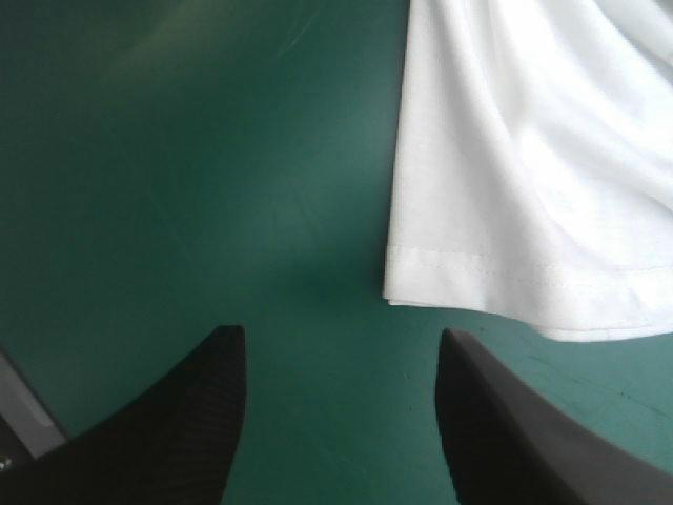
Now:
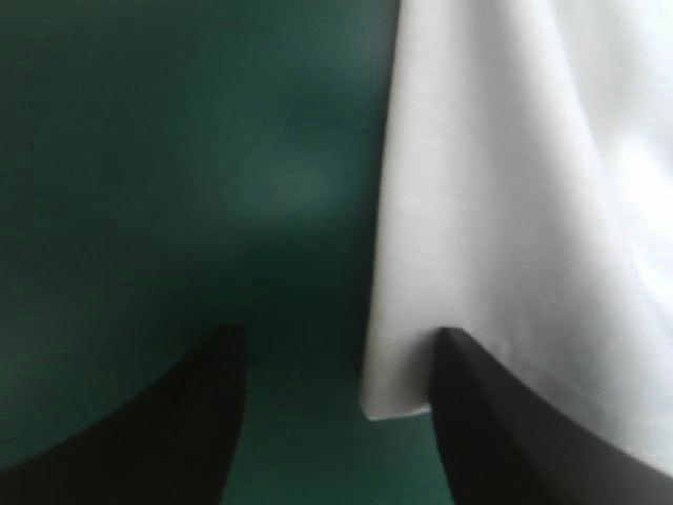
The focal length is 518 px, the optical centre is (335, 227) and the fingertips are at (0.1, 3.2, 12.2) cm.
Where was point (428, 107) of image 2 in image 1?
[420, 121]
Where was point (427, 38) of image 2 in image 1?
[419, 83]
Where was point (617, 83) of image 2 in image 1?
[520, 102]
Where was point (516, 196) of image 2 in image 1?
[472, 164]
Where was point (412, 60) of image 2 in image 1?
[411, 95]
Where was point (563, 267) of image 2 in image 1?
[498, 191]
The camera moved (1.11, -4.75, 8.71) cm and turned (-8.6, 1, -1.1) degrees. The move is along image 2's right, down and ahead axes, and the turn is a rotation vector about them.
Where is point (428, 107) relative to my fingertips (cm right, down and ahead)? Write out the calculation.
Same point in image 1: (420, 121)
Lens distortion: small
With the camera's turn undone = (420, 121) rotated by (8.6, -1, 1.1) degrees = (417, 39)
Parallax in y = 39 - 107 = -68 px
Pixels from centre = 39 - 227 = -188 px
Depth = (focal length × move down - pixels from centre × move ahead) / parallax = (518 × (-4.75) - (-188) × 8.71) / (-68) = (-2460.5 - (-1637.48)) / (-68) = -823.02 / (-68) = 12.1 cm
Right of the camera = (x - centre x) × depth / focal length = (428 - 335) × 12.1 / 518 = 2.2 cm
Down from the camera = (y - centre y) × depth / focal length = (107 - 227) × 12.1 / 518 = -2.8 cm
From the fingertips = (right, down, depth) - fingertips = (2.2, -2.8, 12.1) - (0.1, 3.2, 12.2) = (2.1, -6.0, -0.1) cm
Would closing now pinch that exact spot? no
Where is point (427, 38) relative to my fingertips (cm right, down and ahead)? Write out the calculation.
Same point in image 1: (419, 83)
Lens distortion: small
With the camera's turn undone = (419, 83) rotated by (8.6, -1, 1.1) degrees = (418, -3)
Parallax in y = -3 - 38 = -41 px
Pixels from centre = -3 - 227 = -230 px
Depth = (focal length × move down - pixels from centre × move ahead) / parallax = (518 × (-4.75) - (-230) × 8.71) / (-41) = (-2460.5 - (-2003.3)) / (-41) = -457.2 / (-41) = 11.2 cm
Right of the camera = (x - centre x) × depth / focal length = (427 - 335) × 11.2 / 518 = 2.0 cm
Down from the camera = (y - centre y) × depth / focal length = (38 - 227) × 11.2 / 518 = -4.1 cm
From the fingertips = (right, down, depth) - fingertips = (2.0, -4.1, 11.2) - (0.1, 3.2, 12.2) = (1.9, -7.3, -1.0) cm
Would closing now pinch that exact spot? no
